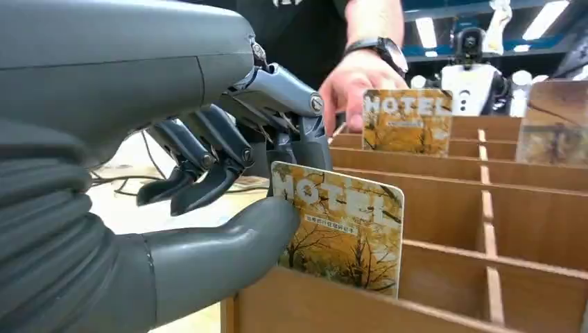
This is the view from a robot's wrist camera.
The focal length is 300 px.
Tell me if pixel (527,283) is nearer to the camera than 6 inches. Yes.
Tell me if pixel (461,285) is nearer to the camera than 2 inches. No.
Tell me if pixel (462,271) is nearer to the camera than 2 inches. No.
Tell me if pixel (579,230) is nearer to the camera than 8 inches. Yes.
